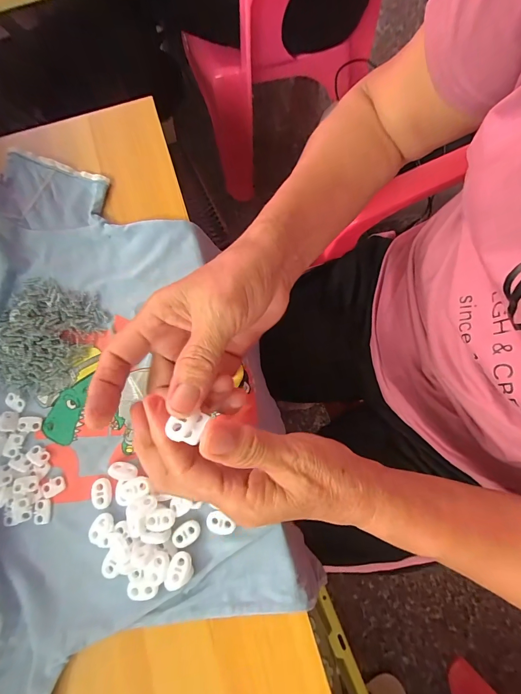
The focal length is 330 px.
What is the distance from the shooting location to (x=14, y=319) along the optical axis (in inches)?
11.59

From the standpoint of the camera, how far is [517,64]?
19.6 centimetres

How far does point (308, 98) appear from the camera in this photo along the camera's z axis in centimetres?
100.0

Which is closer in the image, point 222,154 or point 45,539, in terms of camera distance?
point 45,539

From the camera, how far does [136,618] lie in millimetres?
245

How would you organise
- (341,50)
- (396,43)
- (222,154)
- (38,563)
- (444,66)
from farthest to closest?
(396,43)
(222,154)
(341,50)
(38,563)
(444,66)

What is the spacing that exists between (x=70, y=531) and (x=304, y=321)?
0.32m

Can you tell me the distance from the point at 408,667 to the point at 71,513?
0.78 metres

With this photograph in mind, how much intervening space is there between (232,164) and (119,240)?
2.694 feet

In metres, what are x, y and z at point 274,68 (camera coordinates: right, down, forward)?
(0.027, -0.546, 0.654)

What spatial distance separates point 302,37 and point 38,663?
0.91 meters

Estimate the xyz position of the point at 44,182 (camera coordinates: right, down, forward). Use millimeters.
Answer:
(-222, -169, 342)

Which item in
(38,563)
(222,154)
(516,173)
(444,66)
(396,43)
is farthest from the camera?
(396,43)

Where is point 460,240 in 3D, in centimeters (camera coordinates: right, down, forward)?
(17.2, -9.2, 28.6)

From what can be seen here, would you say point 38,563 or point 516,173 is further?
point 38,563

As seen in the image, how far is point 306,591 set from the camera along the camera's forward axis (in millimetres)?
250

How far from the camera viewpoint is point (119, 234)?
324mm

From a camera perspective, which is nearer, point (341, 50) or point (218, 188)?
point (341, 50)

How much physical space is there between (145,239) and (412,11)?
1.36 meters

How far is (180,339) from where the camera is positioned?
218 mm

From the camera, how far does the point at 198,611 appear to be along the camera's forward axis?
0.24 m

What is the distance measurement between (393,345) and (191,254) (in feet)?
0.74

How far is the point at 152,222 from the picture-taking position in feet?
1.06
